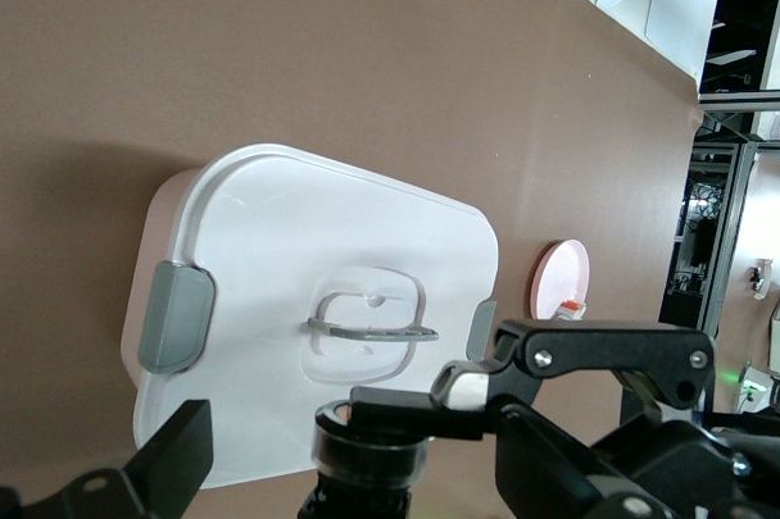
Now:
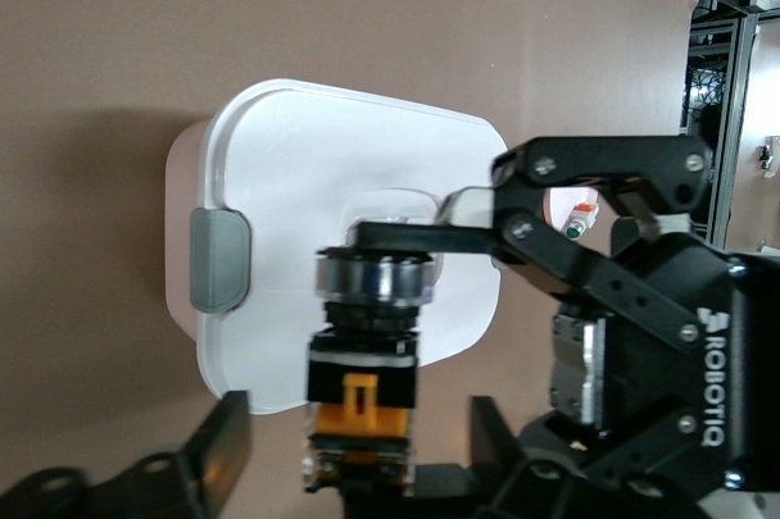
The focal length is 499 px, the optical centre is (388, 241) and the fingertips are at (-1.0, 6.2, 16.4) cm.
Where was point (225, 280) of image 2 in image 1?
[178, 339]
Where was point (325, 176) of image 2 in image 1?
[304, 245]
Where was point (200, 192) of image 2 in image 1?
[171, 245]
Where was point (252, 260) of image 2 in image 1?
[211, 323]
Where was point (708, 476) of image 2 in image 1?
out of view
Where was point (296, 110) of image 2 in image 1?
[286, 177]
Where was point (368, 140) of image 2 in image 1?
[355, 215]
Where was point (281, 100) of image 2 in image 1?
[271, 165]
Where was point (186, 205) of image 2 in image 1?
[158, 253]
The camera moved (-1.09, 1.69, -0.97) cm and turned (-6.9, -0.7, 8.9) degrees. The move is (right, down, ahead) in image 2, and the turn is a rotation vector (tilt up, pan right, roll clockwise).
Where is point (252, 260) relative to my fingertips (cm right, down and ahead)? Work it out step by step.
In image 1: (211, 323)
Lens distortion: small
Corrected for the turn = (211, 323) rotated by (6.9, 0.7, -8.9) degrees = (230, 288)
Disparity in y = 288 - 260 = 28 px
Pixels from centre = 288 - 241 = 47 px
Depth = (focal length × move down - pixels from centre × move ahead) / disparity = (499 × 1.69 - 47 × (-0.97)) / 28 = (843.31 - (-45.59)) / 28 = 888.9 / 28 = 31.7 cm
Right of the camera = (x - centre x) × depth / focal length = (252 - 388) × 31.7 / 499 = -8.6 cm
Down from the camera = (y - centre y) × depth / focal length = (260 - 241) × 31.7 / 499 = 1.2 cm
From the fingertips = (right, down, depth) - fingertips = (-8.6, 1.2, 31.7) - (-1.0, 6.2, 16.4) = (-7.6, -5.0, 15.3) cm
Would closing now pinch that exact spot? no
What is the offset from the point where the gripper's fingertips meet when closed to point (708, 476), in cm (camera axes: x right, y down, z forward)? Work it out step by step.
In image 1: out of view, so can't triangulate
Estimated depth ≈ 14.7 cm
Right of the camera = (x - centre x) × depth / focal length = (708 - 388) × 14.7 / 499 = 9.4 cm
Down from the camera = (y - centre y) × depth / focal length = (476 - 241) × 14.7 / 499 = 6.9 cm
From the fingertips = (right, down, depth) - fingertips = (9.4, 6.9, 14.7) - (-1.0, 6.2, 16.4) = (10.4, 0.7, -1.7) cm
Would closing now pinch that exact spot? no
